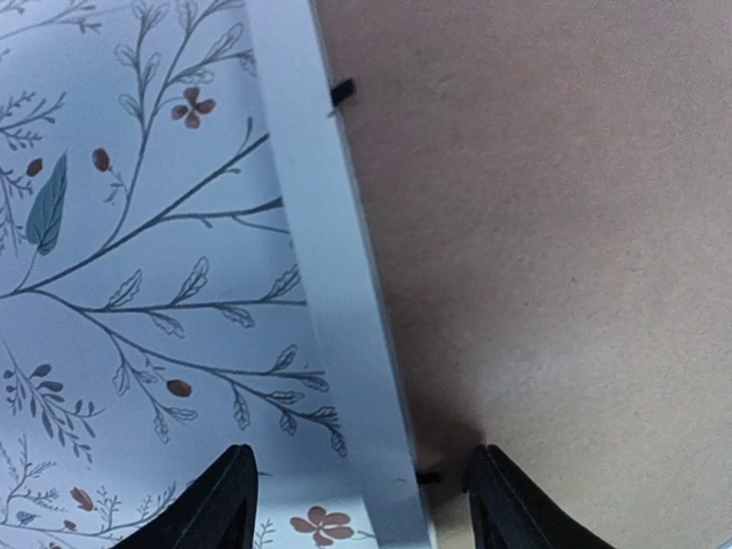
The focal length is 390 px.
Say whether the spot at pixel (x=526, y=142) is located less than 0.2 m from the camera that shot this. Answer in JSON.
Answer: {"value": true}
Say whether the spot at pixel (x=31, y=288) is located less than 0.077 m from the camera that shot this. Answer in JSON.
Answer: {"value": false}
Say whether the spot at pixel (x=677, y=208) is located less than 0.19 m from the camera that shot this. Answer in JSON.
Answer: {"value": true}
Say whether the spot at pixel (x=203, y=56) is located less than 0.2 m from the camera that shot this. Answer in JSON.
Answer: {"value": true}
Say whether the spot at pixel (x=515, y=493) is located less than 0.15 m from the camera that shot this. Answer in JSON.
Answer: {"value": true}
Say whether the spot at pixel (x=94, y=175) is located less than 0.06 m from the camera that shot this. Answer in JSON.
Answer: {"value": false}
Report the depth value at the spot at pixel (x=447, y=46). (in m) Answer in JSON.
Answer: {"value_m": 0.09}
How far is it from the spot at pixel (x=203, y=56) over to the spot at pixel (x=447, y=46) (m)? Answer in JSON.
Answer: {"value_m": 0.07}
